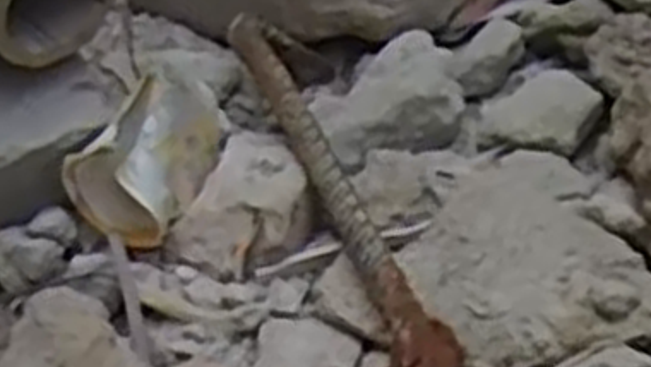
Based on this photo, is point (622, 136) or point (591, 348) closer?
point (591, 348)

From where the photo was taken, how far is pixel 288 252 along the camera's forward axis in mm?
641

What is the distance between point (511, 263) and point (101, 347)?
0.195 meters

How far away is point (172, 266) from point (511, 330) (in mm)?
176

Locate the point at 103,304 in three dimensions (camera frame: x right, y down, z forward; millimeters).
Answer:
(-108, 59, 623)

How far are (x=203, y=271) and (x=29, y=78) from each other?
13.7 cm

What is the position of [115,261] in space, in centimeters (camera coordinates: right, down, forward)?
(-10.4, 3.9, 63.4)

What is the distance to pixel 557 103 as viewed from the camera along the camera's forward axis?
2.266 ft

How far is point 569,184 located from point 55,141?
10.31 inches

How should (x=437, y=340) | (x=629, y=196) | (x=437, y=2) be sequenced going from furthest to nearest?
(x=437, y=2) → (x=629, y=196) → (x=437, y=340)

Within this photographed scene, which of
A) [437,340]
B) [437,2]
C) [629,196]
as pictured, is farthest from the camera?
[437,2]

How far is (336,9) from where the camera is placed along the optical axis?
28.80 inches

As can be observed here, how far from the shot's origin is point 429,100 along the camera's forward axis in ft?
2.273

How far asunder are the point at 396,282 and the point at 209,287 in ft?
0.326

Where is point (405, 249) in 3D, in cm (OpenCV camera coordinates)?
(3.9, 3.2, 63.5)

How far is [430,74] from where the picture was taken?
27.21 inches

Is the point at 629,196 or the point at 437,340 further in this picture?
the point at 629,196

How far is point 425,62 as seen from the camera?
27.26 inches

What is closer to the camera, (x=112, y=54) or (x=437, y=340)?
(x=437, y=340)

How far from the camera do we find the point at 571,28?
0.725 metres

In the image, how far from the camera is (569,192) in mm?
656

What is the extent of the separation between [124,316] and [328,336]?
0.328ft

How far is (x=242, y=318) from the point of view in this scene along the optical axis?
629 millimetres
